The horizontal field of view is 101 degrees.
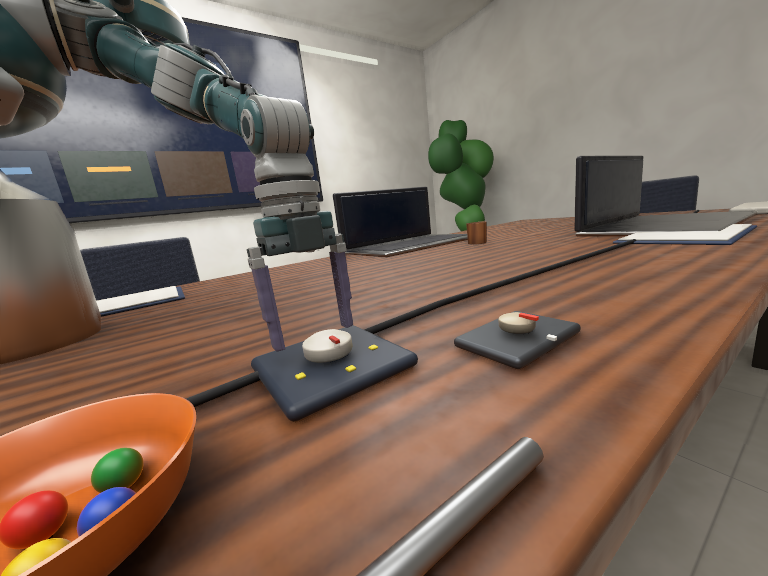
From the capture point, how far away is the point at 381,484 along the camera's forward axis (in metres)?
0.217

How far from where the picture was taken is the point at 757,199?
7.315ft

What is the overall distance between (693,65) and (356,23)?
3136 millimetres

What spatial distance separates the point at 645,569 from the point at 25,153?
3.970 m

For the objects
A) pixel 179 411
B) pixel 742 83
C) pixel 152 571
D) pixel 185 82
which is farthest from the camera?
pixel 742 83

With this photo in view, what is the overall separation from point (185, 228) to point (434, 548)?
11.542ft

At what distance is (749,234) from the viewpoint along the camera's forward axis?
0.894 m

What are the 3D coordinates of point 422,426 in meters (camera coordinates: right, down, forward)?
(0.033, 0.119, 0.270)

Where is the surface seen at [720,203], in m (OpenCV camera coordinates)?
(2.540, -0.638, 2.379)

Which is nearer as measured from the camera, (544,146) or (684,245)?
(684,245)

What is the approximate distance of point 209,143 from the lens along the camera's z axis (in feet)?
9.641

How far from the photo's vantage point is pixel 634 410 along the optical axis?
25.9 centimetres

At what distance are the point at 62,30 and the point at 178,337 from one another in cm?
50.3

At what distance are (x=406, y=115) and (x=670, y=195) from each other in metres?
3.222

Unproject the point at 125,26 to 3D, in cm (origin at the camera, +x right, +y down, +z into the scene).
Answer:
(-39.1, -39.5, 47.6)

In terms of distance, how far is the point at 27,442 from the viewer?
0.237 metres

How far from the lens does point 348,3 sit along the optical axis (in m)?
3.167

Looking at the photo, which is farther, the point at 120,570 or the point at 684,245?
the point at 684,245

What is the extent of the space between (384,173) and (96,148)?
9.478 ft

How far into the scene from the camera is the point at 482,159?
341.0 cm

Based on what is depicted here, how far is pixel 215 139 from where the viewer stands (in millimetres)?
2962

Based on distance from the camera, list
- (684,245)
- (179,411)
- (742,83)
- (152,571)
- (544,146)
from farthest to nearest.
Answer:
1. (544,146)
2. (742,83)
3. (684,245)
4. (179,411)
5. (152,571)

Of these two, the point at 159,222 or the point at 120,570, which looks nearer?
the point at 120,570
